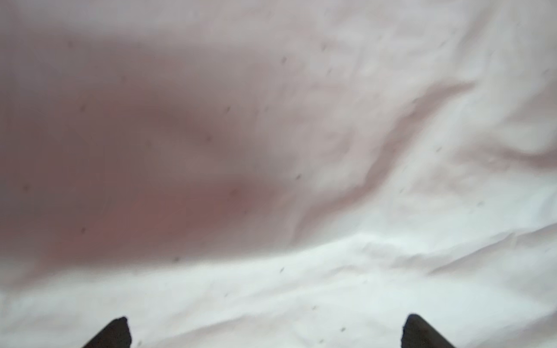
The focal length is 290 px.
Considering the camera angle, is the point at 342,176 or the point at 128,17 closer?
the point at 128,17

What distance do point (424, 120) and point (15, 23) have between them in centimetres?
21.6

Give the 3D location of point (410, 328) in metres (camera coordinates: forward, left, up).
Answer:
(0.093, -0.041, -0.045)

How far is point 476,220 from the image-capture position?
203 mm

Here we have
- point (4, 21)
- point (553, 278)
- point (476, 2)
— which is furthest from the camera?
point (553, 278)

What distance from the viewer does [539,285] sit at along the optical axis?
0.234 m

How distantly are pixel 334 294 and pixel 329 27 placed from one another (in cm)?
14.4

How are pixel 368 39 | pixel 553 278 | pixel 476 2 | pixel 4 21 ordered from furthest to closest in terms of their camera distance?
pixel 553 278 → pixel 476 2 → pixel 368 39 → pixel 4 21

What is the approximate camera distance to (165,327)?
15.1 cm

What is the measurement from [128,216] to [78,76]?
0.065 meters

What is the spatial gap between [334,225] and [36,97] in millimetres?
160

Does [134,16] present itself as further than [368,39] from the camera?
No

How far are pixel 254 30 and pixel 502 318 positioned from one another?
0.258 m

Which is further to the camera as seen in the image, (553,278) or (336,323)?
(553,278)

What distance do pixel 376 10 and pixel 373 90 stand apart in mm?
43

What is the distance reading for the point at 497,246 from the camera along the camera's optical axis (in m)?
0.213

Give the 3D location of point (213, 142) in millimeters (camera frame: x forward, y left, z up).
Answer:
(148, 34, 15)

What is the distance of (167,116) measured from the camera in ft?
0.461

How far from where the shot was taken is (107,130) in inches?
5.26

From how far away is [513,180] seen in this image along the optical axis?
21.0 centimetres

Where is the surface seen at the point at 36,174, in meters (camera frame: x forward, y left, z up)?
(0.127, 0.110, 0.000)

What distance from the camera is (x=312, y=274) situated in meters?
0.171

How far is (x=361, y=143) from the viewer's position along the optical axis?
17.2 cm
